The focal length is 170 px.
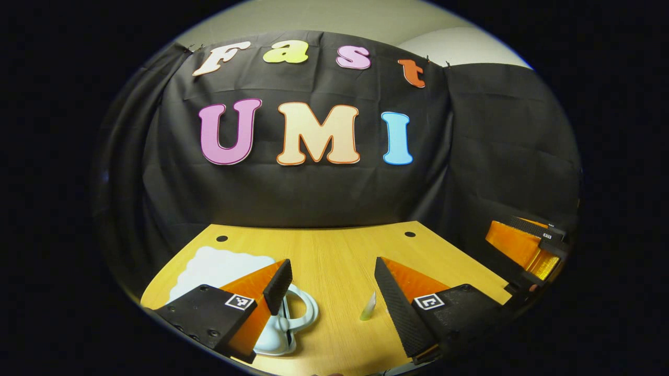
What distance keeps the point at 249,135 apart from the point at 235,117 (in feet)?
0.395

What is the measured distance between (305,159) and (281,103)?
278mm

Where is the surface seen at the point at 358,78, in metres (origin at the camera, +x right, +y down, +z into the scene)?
(0.109, -0.576, 0.588)

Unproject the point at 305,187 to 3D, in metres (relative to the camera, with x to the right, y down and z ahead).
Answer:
(-0.109, -0.012, 0.632)

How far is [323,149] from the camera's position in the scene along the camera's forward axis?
604 mm

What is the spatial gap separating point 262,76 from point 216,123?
0.977ft

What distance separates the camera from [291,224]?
0.662m

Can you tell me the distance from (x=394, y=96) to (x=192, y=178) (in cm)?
99.5

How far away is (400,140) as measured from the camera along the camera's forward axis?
2.125 ft

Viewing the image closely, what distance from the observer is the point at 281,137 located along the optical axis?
0.574 meters

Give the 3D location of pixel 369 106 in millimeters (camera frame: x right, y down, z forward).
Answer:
(151, -405, 614)

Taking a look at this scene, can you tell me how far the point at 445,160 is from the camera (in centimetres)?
67.5

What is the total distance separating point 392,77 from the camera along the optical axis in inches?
23.49

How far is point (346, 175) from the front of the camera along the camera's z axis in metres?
0.643

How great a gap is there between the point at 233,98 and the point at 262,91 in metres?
0.129

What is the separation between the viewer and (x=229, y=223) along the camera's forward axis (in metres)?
0.623

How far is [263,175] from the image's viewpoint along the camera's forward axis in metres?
0.590

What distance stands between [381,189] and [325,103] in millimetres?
463
